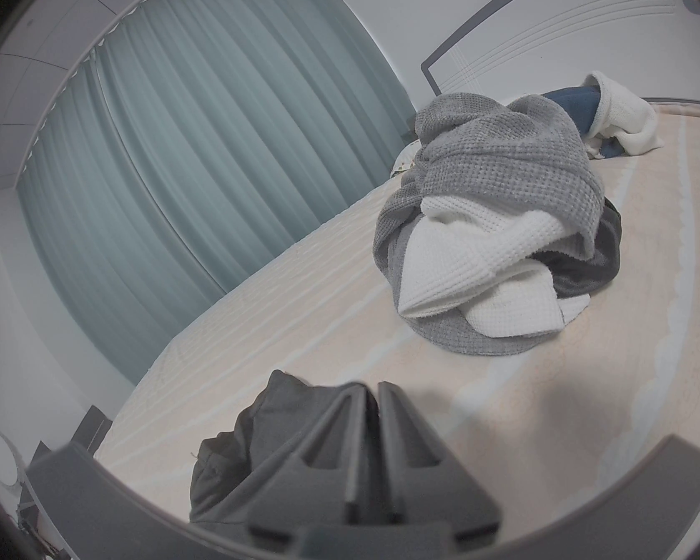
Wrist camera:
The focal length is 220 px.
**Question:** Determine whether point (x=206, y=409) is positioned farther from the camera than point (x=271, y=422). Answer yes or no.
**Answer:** yes

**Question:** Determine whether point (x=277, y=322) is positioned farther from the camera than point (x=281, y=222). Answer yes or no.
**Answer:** no

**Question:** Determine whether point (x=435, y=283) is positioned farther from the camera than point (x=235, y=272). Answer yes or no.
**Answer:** no

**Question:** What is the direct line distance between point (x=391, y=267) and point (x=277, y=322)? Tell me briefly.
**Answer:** Measured point to point, point (x=391, y=267) and point (x=277, y=322) are 0.218 metres apart.

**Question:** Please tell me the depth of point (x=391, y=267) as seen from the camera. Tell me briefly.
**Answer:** From the lens, point (x=391, y=267) is about 0.201 metres away.

